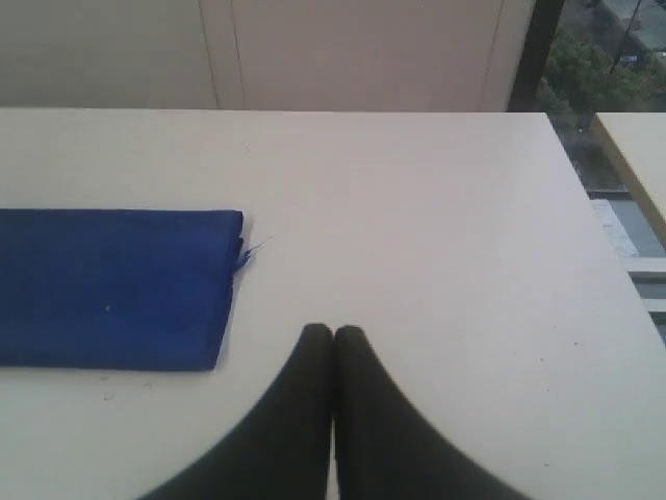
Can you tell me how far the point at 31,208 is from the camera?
57.3 cm

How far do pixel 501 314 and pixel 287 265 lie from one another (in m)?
0.205

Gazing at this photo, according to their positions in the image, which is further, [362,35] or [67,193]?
[362,35]

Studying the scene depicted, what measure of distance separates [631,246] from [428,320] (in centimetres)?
116.8

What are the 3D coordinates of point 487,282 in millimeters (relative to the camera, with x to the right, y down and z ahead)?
(148, 52, 489)

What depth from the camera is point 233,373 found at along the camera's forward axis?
42.1 cm

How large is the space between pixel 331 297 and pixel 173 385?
155 millimetres

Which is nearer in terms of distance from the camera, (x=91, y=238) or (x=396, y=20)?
(x=91, y=238)

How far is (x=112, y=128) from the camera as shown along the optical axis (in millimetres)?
694

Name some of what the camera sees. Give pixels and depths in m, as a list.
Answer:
- blue towel [114, 288]: 0.472 m

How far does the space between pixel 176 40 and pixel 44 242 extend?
484 mm

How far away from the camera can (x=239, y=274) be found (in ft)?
1.640

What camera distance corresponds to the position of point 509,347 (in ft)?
1.432

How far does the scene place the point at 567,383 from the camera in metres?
0.412

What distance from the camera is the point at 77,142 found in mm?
672

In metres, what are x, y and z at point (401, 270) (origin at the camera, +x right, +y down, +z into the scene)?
(0.068, 0.041, 0.502)

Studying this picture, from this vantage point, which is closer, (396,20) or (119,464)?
(119,464)

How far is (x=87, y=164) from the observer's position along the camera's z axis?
0.635m
